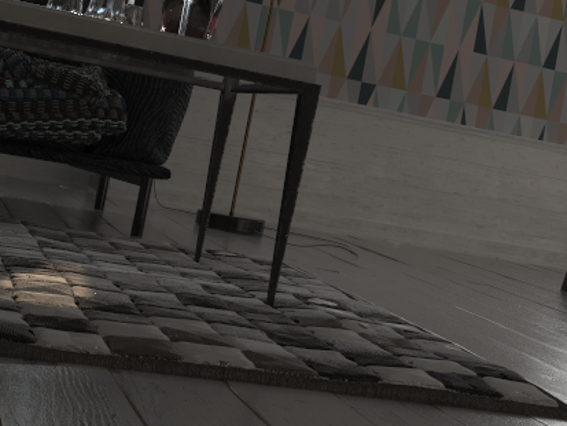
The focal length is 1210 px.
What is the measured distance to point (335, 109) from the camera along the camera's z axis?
5522 mm

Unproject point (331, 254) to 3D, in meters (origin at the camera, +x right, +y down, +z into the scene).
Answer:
(0.17, 0.14, 4.28)

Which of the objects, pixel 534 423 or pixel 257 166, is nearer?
pixel 534 423

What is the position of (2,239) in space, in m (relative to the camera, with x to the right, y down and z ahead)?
(-0.63, 0.06, 2.85)

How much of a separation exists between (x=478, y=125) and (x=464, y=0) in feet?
1.97

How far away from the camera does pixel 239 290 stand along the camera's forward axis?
2.61 metres

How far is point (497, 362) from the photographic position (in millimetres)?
2357

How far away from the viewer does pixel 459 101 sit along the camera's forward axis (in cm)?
569

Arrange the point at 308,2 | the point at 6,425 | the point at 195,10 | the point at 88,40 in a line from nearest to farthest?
the point at 6,425
the point at 88,40
the point at 195,10
the point at 308,2

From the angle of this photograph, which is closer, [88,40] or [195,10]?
[88,40]

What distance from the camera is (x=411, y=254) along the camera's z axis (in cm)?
499

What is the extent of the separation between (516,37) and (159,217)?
6.98ft

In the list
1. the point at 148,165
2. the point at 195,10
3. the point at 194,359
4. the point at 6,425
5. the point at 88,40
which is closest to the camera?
the point at 6,425

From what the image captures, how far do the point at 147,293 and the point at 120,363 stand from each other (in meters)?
0.62

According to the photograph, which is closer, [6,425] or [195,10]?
[6,425]

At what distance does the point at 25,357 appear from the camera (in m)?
1.65

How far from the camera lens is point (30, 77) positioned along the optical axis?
3478 mm

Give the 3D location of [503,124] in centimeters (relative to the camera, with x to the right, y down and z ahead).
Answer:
(105, -42, 576)

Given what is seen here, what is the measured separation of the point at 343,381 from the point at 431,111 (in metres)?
3.97

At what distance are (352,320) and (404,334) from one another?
105 mm

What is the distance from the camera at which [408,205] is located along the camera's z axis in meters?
5.67

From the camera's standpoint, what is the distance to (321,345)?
2027 mm

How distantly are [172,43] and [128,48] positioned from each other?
0.28 ft
